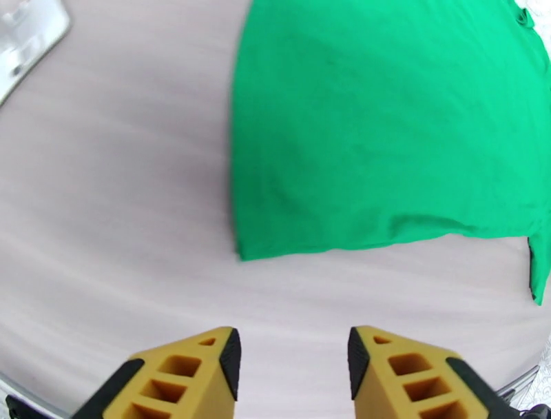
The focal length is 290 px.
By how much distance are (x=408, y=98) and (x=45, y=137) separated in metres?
0.259

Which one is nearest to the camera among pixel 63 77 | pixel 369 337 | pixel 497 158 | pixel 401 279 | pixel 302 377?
pixel 369 337

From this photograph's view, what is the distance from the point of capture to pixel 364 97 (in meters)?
0.189

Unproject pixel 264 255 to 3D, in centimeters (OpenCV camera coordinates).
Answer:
(-1.1, 2.9, 16.8)

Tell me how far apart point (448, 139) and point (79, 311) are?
0.305m

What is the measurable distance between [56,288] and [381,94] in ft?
0.840

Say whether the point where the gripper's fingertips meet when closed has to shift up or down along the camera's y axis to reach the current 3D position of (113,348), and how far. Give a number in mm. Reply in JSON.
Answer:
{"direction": "down", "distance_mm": 40}

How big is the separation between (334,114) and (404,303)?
152mm

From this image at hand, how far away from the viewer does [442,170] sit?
21.4 centimetres

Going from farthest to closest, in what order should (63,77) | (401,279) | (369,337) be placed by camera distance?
(401,279)
(63,77)
(369,337)

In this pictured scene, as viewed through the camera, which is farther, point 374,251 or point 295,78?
point 374,251

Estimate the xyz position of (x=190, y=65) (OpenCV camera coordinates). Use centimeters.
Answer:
(-5.6, -8.3, 15.1)

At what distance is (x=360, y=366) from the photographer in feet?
0.246

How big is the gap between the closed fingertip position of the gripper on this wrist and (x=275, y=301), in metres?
0.081

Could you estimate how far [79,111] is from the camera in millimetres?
129

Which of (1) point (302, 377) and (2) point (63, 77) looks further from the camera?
(1) point (302, 377)

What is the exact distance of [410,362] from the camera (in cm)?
6.8

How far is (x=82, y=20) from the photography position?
4.82 inches

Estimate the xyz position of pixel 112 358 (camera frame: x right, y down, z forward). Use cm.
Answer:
(-10.7, 9.6, 13.5)

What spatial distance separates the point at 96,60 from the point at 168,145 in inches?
3.07

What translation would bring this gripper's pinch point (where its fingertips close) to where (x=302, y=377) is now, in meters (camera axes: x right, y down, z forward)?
(0.011, 0.073, 0.087)

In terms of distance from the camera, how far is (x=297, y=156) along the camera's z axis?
0.173 m

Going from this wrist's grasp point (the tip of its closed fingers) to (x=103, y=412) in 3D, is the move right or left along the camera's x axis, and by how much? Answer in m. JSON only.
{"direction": "left", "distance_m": 0.040}

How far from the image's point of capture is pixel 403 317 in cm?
20.5

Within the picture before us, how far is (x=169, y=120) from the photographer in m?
0.148

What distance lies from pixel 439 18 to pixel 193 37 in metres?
0.253

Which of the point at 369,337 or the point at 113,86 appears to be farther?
the point at 113,86
